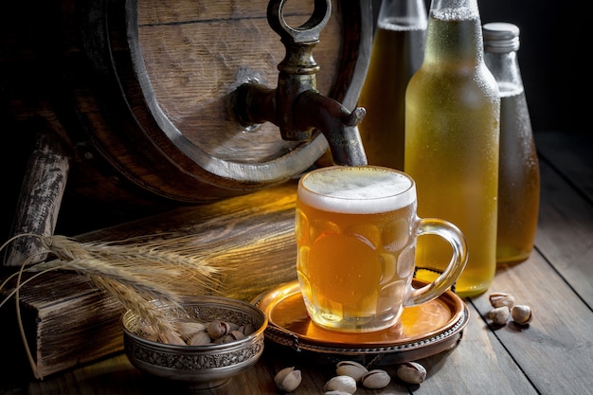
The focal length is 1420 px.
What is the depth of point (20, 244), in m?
1.153
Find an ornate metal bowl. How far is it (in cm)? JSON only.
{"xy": [197, 356], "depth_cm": 106.2}
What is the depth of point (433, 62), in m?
1.259
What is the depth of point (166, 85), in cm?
119.8
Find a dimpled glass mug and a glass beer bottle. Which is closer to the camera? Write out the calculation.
Dimpled glass mug: at (364, 247), depth ~ 111.5 cm
Glass beer bottle: at (512, 147), depth ~ 134.6 cm
Compare the depths: 111.5 < 134.6
Answer: dimpled glass mug
